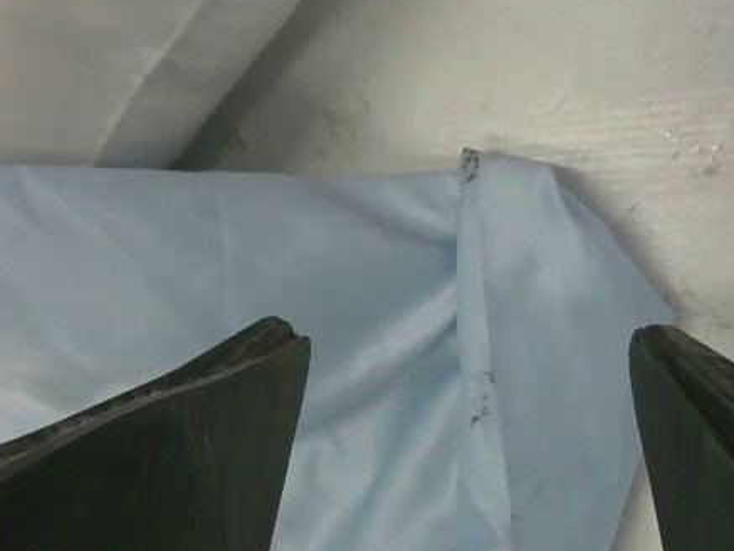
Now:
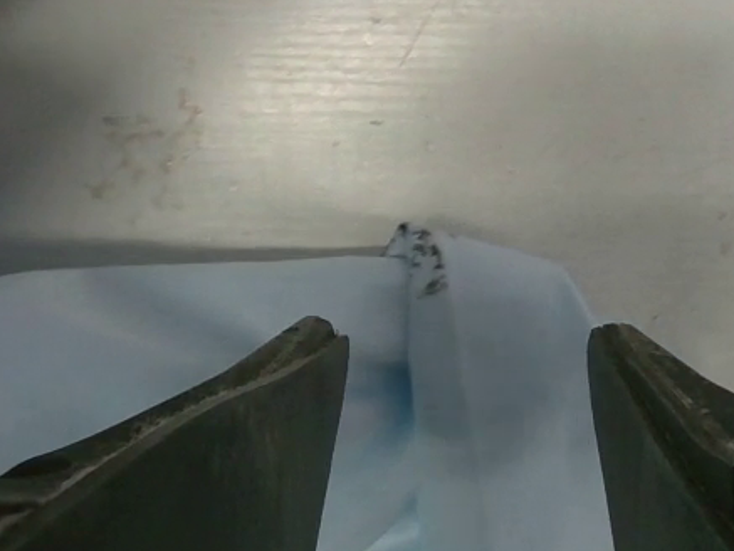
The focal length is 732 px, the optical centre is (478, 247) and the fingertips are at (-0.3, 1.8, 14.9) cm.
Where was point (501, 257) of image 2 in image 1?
[515, 170]
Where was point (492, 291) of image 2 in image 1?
[507, 193]
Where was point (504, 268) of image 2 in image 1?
[516, 178]
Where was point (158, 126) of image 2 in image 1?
[350, 113]
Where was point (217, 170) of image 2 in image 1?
[376, 134]
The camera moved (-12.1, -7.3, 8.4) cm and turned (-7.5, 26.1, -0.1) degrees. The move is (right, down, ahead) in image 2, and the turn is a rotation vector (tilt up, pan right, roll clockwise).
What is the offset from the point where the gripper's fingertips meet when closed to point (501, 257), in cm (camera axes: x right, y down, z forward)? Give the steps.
Same point in image 1: (515, 170)
Lens distortion: small
Corrected for the turn = (515, 170) rotated by (7.5, -26.1, 0.1) degrees = (160, 58)
Shift in x = 160 - 501 = -341 px
Pixels from centre = 160 - 478 = -318 px
Depth = (focal length * move right - pixels from centre * move ahead) / shift = (732 * (-12.1) - (-318) * 8.4) / (-341) = (-8857.2 - (-2671.2)) / (-341) = -6186 / (-341) = 18.1 cm
Right of the camera = (x - centre x) * depth / focal length = (501 - 478) * 18.1 / 732 = 0.6 cm
Down from the camera = (y - centre y) * depth / focal length = (257 - 247) * 18.1 / 732 = 0.2 cm
Offset = (right, down, depth) - fingertips = (0.6, 0.2, 18.1) - (-0.3, 1.8, 14.9) = (0.9, -1.6, 3.2) cm
Between the fingers? no
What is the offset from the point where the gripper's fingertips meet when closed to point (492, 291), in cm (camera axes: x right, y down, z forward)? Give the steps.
Same point in image 1: (507, 193)
Lens distortion: small
Corrected for the turn = (507, 193) rotated by (7.5, -26.1, 0.1) degrees = (151, 83)
Shift in x = 151 - 492 = -341 px
Pixels from centre = 151 - 478 = -327 px
Depth = (focal length * move right - pixels from centre * move ahead) / shift = (732 * (-12.1) - (-327) * 8.4) / (-341) = (-8857.2 - (-2746.8)) / (-341) = -6110.4 / (-341) = 17.9 cm
Right of the camera = (x - centre x) * depth / focal length = (492 - 478) * 17.9 / 732 = 0.3 cm
Down from the camera = (y - centre y) * depth / focal length = (291 - 247) * 17.9 / 732 = 1.1 cm
Offset = (right, down, depth) - fingertips = (0.3, 1.1, 17.9) - (-0.3, 1.8, 14.9) = (0.6, -0.7, 3.0) cm
Between the fingers? no
